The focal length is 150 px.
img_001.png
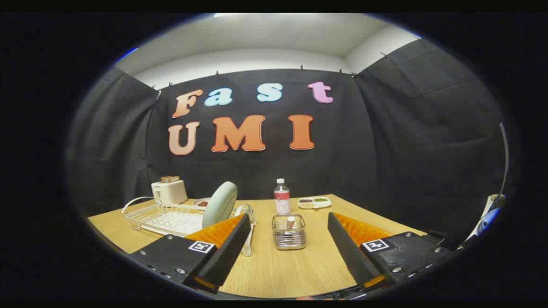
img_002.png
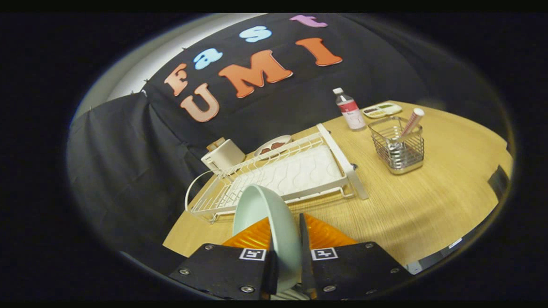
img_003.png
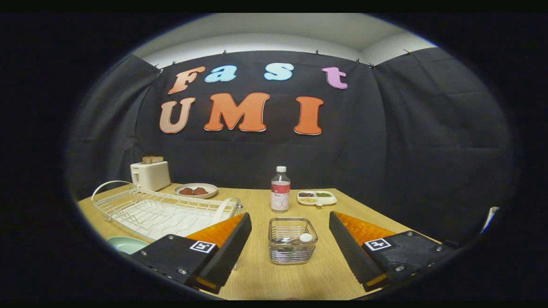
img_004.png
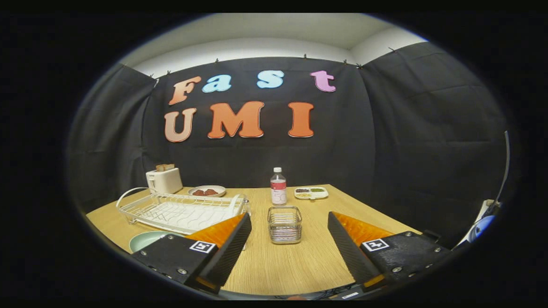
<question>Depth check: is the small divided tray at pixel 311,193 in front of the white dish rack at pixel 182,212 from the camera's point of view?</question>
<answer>No.</answer>
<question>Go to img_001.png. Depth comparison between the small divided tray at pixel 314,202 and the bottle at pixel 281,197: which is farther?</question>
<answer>small divided tray</answer>
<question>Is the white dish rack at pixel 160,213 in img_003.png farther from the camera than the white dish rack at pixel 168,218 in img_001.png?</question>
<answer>No.</answer>
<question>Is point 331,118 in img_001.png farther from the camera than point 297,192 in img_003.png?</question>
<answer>Yes.</answer>
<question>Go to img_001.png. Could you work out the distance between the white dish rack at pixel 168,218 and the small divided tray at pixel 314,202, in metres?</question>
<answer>0.671</answer>
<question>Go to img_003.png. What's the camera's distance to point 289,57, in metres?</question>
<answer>0.820</answer>
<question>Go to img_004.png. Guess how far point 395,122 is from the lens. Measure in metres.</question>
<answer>0.691</answer>
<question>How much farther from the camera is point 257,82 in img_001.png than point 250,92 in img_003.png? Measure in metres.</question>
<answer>0.197</answer>
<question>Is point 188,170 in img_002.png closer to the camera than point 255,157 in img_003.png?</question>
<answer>No.</answer>
